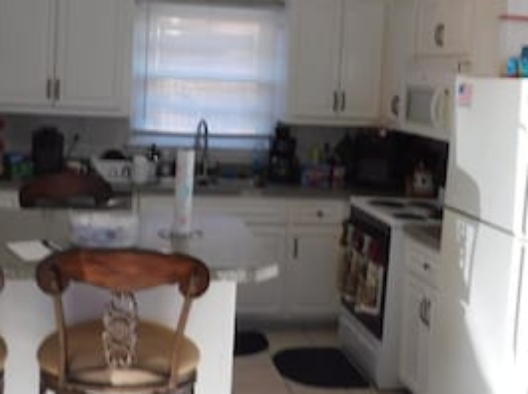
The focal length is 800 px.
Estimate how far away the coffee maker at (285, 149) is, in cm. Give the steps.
Endpoints: (285, 123), (282, 184)
True span ≈ 39.0 cm
Span in the image = √((285 − 282)² + (184 − 123)²) = 61 px
Depth = focal length × true span ÷ span in the image = 800 × 39.0 ÷ 61 = 511.5 cm
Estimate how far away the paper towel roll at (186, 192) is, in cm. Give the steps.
Endpoints: (186, 148), (181, 236)
True span ≈ 30.4 cm
Span in the image = √((186 − 181)² + (236 − 148)²) = 88 px
Depth = focal length × true span ÷ span in the image = 800 × 30.4 ÷ 88 = 276.4 cm
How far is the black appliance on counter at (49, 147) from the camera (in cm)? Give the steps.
Endpoints: (46, 125), (46, 174)
True span ≈ 29.0 cm
Span in the image = 174 − 125 = 49 px
Depth = focal length × true span ÷ span in the image = 800 × 29.0 ÷ 49 = 473.5 cm
